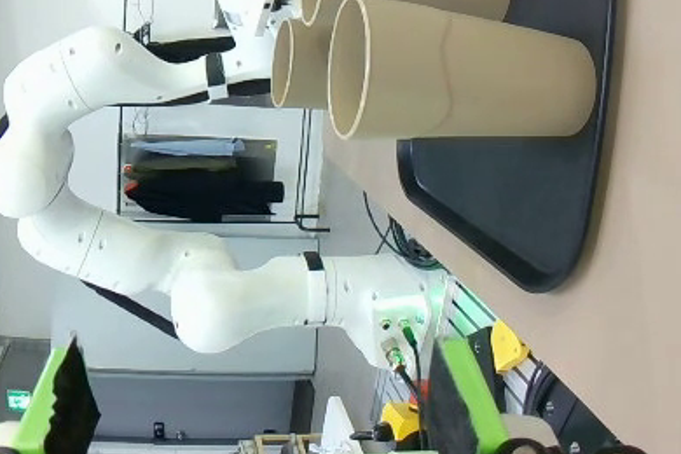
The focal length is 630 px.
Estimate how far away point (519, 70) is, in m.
0.343
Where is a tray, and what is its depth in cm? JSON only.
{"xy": [512, 198], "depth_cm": 45.0}
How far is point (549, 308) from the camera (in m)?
0.400
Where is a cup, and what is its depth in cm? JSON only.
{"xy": [414, 70], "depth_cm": 32.9}
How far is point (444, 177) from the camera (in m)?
0.577
